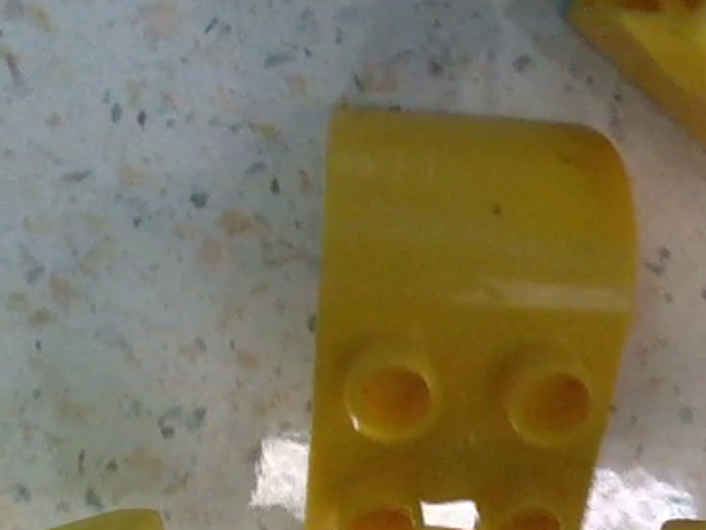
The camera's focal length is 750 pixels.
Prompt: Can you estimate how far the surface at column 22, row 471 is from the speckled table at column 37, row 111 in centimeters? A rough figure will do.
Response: Taking depth into account, the speckled table at column 37, row 111 and the surface at column 22, row 471 are 5 centimeters apart.

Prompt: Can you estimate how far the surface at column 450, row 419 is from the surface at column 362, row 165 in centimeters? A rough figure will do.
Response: Taking depth into account, the surface at column 362, row 165 and the surface at column 450, row 419 are 3 centimeters apart.

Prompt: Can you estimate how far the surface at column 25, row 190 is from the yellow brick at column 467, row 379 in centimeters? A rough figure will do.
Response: Taking depth into account, the yellow brick at column 467, row 379 and the surface at column 25, row 190 are 5 centimeters apart.

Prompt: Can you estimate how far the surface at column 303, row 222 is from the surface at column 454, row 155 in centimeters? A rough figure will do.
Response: Taking depth into account, the surface at column 454, row 155 and the surface at column 303, row 222 are 2 centimeters apart.

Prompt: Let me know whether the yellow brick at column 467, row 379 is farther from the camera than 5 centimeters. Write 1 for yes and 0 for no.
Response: 1

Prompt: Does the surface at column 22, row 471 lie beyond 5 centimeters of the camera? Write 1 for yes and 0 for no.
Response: 1

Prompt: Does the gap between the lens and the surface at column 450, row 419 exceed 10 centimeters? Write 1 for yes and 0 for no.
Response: 0

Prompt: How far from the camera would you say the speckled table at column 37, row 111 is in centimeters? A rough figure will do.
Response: From where the picture was taken, the speckled table at column 37, row 111 is about 8 centimeters away.

